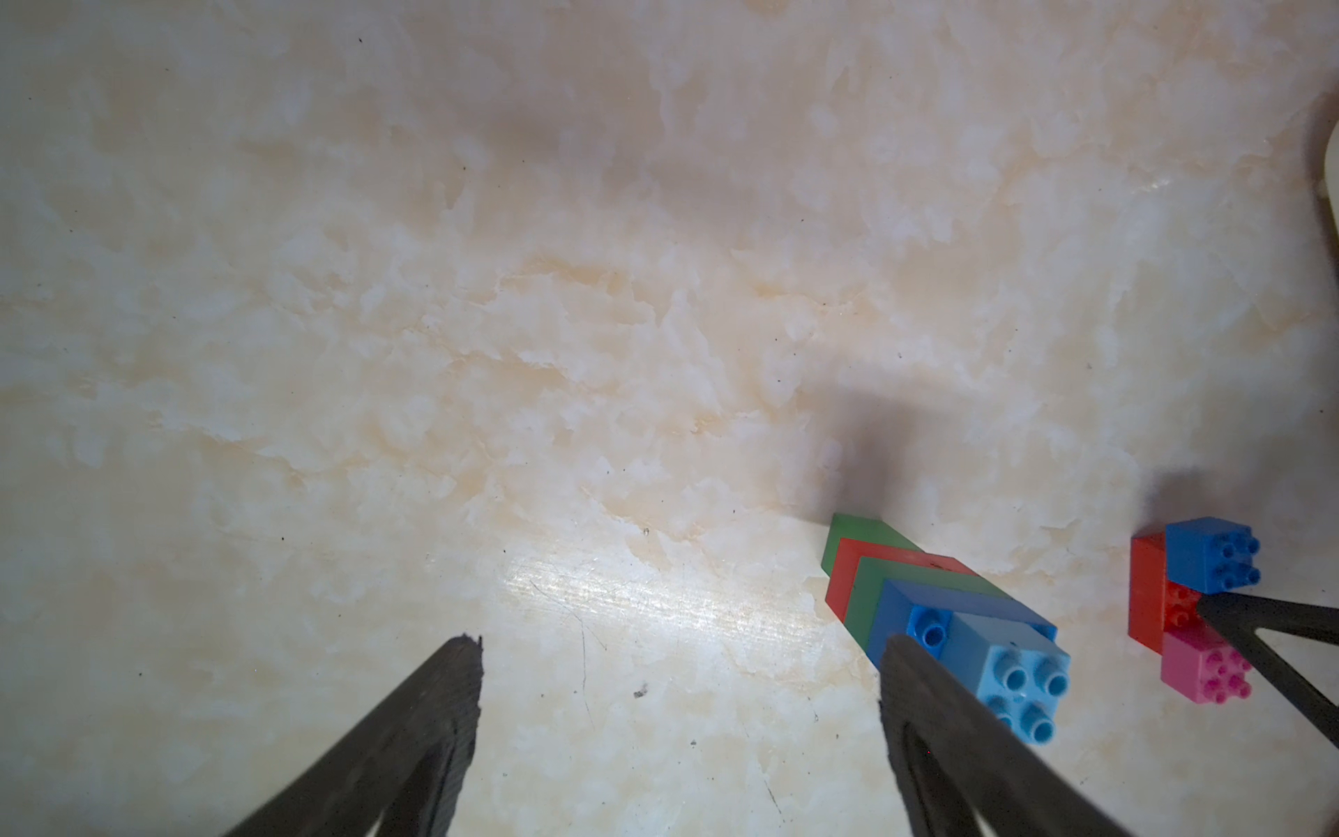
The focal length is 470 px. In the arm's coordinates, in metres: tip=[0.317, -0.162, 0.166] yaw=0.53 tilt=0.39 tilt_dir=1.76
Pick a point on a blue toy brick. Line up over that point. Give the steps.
Blue toy brick: at (1011, 667)
Spot straight below the gripper: (632, 477)
Gap right in the image ≈ 0.116 m
Gap up in the image ≈ -0.034 m
Image right, in the arm's axes = (cos(yaw), sin(yaw)) = (cos(0.53), sin(0.53)) = (0.863, 0.506)
Image up, in the arm's axes = (-sin(yaw), cos(yaw)) = (-0.506, 0.863)
Move = gap right · image right + gap up · image up = 0.116 · (0.863, 0.506) + (-0.034) · (-0.506, 0.863) = (0.117, 0.029) m
Goal = tip + move = (0.317, -0.162) + (0.117, 0.029) = (0.434, -0.133) m
Length of the move = √(0.117² + 0.029²) = 0.121 m
Lined up before the move (within 0.02 m)? 0.121 ≥ 0.02, so no
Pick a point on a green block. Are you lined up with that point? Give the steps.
Green block: at (876, 570)
Spot straight below the gripper: (632, 477)
Gap right in the image ≈ 0.097 m
Gap up in the image ≈ -0.024 m
Image right, in the arm's axes = (cos(yaw), sin(yaw)) = (cos(0.53), sin(0.53)) = (0.863, 0.506)
Image up, in the arm's axes = (-sin(yaw), cos(yaw)) = (-0.506, 0.863)
Move = gap right · image right + gap up · image up = 0.097 · (0.863, 0.506) + (-0.024) · (-0.506, 0.863) = (0.096, 0.028) m
Goal = tip + move = (0.317, -0.162) + (0.096, 0.028) = (0.413, -0.134) m
Length of the move = √(0.096² + 0.028²) = 0.100 m
Lined up (within 0.02 m)? 0.100 ≥ 0.02, so no
